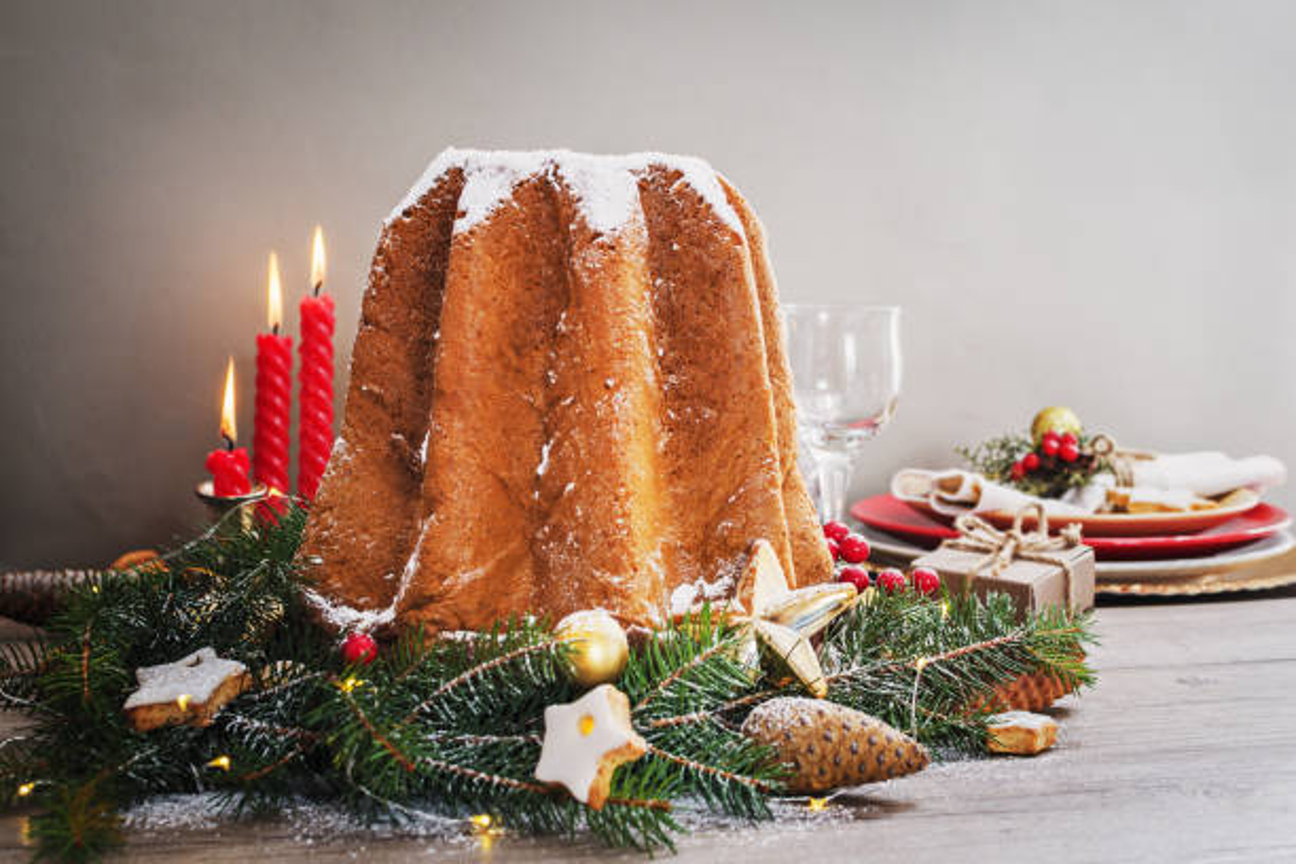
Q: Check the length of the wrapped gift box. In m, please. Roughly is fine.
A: The span of the wrapped gift box along its longest direction is 0.08 m.
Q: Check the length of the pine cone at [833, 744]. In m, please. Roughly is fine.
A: The span of the pine cone at [833, 744] along its longest direction is 0.07 m.
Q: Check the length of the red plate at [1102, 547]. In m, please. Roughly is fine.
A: The span of the red plate at [1102, 547] along its longest direction is 0.26 m.
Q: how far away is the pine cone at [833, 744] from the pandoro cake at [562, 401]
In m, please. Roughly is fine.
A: The segment joining the pandoro cake at [562, 401] and the pine cone at [833, 744] has a length of 0.17 m.
